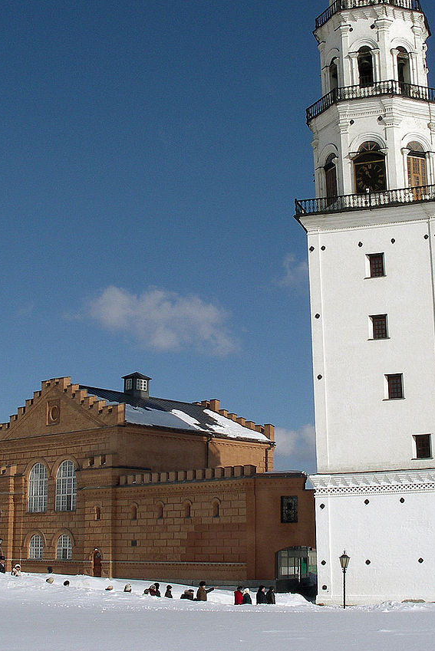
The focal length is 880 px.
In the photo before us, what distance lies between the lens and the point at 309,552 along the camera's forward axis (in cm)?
4569

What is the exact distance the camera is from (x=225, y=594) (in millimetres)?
38988

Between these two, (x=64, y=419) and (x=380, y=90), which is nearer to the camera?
(x=380, y=90)

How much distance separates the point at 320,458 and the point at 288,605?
5.75 m

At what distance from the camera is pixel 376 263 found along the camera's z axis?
119ft

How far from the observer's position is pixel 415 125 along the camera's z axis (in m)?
37.5

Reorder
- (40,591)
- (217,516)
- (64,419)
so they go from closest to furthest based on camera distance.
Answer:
1. (40,591)
2. (217,516)
3. (64,419)

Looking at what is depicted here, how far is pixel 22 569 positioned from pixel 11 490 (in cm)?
458

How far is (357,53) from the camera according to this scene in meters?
38.5

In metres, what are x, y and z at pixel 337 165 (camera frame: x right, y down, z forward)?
(5.17, -6.92, 37.72)

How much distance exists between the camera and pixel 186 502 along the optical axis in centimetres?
4423

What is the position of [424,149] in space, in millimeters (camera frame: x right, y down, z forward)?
(8879, -7521, 37323)

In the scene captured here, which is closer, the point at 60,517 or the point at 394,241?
the point at 394,241

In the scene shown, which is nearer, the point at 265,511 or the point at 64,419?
the point at 265,511

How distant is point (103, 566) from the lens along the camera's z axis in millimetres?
46793

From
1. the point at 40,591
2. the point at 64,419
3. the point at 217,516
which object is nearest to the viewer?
the point at 40,591

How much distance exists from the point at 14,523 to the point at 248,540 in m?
18.1

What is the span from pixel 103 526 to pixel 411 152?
82.9 ft

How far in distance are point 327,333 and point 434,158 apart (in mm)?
8903

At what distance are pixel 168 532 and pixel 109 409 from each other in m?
8.05

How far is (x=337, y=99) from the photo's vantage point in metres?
38.0

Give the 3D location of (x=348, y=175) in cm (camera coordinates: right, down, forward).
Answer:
(559, -640, 3718)

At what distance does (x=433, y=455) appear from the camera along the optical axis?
111 feet
